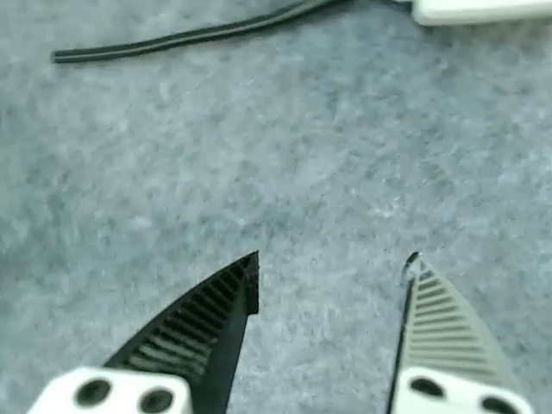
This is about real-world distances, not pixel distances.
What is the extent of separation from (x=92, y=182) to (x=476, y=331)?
0.505 feet

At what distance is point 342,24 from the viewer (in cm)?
14.1

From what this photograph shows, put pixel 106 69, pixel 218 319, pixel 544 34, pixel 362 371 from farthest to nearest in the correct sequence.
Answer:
pixel 362 371, pixel 106 69, pixel 544 34, pixel 218 319

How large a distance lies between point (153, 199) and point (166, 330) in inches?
3.52

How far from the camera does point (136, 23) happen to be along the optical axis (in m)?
0.149

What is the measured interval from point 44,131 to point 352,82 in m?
0.129

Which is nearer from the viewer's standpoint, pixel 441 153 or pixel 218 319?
pixel 218 319

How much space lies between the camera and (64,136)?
16.5cm

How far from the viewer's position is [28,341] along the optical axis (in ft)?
0.656

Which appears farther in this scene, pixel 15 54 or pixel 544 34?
pixel 15 54

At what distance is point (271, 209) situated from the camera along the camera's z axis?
0.537 ft

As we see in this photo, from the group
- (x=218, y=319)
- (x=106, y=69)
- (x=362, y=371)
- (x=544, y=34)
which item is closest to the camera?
(x=218, y=319)

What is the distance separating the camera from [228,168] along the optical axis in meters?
0.161

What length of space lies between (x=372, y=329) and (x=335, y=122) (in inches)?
3.64

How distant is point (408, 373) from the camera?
8.0 cm

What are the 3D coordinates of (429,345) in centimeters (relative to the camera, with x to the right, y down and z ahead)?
(3.5, 3.1, 8.9)

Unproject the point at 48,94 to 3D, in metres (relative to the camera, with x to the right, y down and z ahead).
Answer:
(-0.093, -0.047, 0.161)

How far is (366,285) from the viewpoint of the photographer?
0.168m

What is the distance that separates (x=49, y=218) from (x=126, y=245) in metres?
0.037

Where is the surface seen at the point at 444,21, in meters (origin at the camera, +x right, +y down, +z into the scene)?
(0.056, -0.061, 0.129)

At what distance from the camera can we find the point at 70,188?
0.564ft

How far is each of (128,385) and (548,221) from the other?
0.158m
